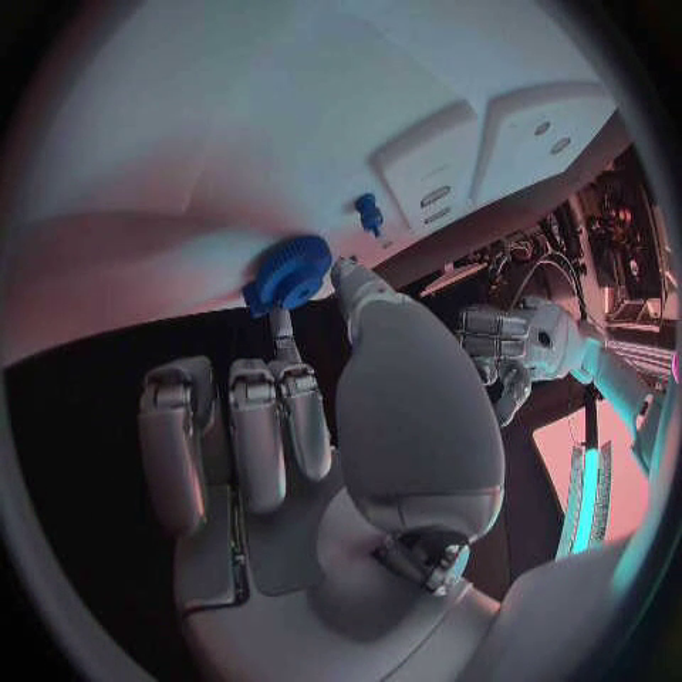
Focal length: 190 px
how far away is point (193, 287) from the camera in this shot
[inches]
I'd estimate 4.1 inches.
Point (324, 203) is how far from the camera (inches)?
Around 3.8 inches.
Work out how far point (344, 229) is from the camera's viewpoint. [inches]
About 5.1 inches.
